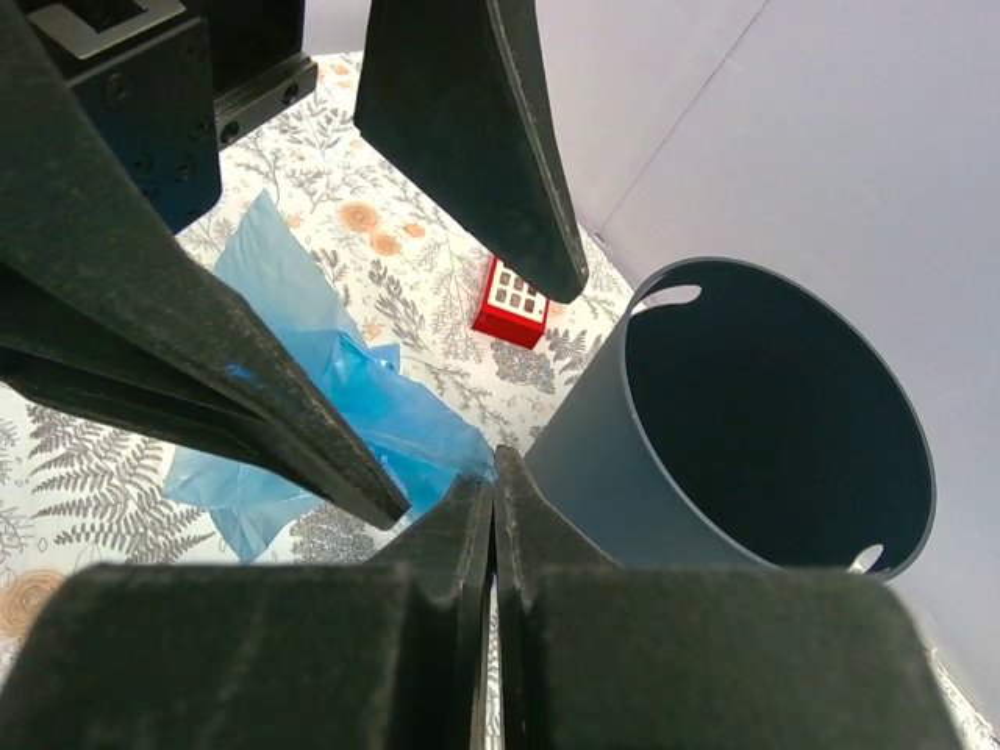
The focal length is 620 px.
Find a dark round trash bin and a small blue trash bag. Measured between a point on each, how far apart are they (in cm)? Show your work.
Dark round trash bin: pixel (735, 428), depth ≈ 45.1 cm
Small blue trash bag: pixel (417, 438), depth ≈ 15.1 cm
Gap across the image ≈ 19.4 cm
Depth gap = 45.1 - 15.1 = 30.0 cm
Total distance = √(gap across the image² + depth gap²) = √(19.4² + 30.0²) = 35.7 cm
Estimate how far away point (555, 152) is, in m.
0.14
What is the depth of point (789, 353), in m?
0.40
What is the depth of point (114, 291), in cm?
7.7
